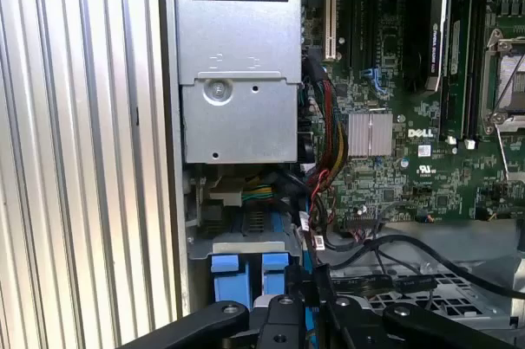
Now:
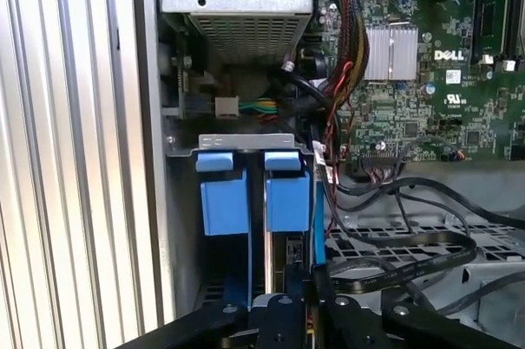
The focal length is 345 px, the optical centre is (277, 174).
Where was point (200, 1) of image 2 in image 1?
[214, 154]
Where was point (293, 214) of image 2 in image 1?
hidden
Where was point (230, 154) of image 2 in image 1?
[236, 257]
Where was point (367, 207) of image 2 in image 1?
[351, 262]
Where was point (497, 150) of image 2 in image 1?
[463, 211]
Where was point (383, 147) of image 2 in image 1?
[364, 210]
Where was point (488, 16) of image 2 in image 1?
[451, 104]
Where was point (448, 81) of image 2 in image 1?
[420, 155]
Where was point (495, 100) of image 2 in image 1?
[461, 169]
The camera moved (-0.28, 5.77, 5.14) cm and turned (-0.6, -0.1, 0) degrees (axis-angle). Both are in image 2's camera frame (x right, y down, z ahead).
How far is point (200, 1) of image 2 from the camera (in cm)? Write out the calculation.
Same point in image 1: (214, 154)
Lens distortion: small
Corrected for the turn = (214, 154) rotated by (0.6, 0.1, 0) degrees = (215, 150)
Disparity in y = 150 - 1 = 149 px
Pixels from centre = 150 - 174 = -24 px
Depth = (focal length * move down - pixels from centre * move ahead) / disparity = (345 * 5.77 - (-24) * 5.14) / 149 = (1990.65 - (-123.36)) / 149 = 2114.01 / 149 = 14.2 cm
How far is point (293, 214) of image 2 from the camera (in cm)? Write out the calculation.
Same point in image 1: hidden, so can't triangulate
Estimated depth ≈ 16.6 cm
